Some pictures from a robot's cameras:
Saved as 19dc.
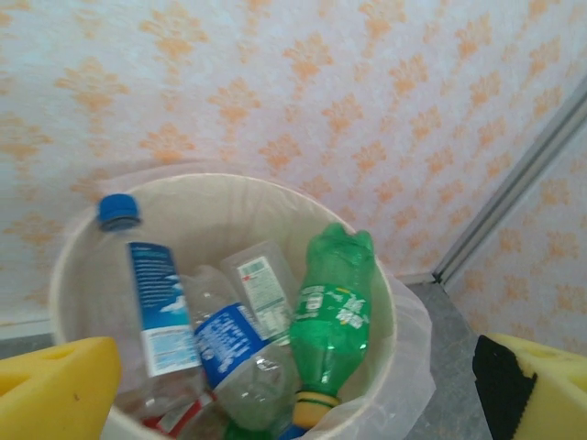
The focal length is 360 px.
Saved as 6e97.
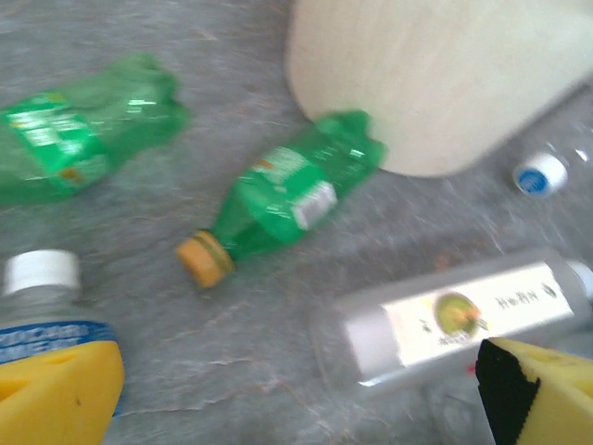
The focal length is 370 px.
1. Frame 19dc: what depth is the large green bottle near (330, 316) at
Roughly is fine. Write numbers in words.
Two hundred sixty-two millimetres
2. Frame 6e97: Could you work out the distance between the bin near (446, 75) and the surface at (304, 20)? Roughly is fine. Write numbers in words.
One hundred twenty-one millimetres
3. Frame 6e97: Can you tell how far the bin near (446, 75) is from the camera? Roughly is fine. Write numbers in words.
Two hundred fourteen millimetres
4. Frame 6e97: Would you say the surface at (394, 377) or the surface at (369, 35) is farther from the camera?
The surface at (369, 35)
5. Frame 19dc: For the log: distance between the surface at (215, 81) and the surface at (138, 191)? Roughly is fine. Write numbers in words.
One hundred forty-six millimetres
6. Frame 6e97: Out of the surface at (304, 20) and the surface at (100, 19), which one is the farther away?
The surface at (100, 19)
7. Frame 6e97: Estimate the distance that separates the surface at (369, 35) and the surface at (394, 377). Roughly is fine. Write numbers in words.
One hundred ninety-eight millimetres
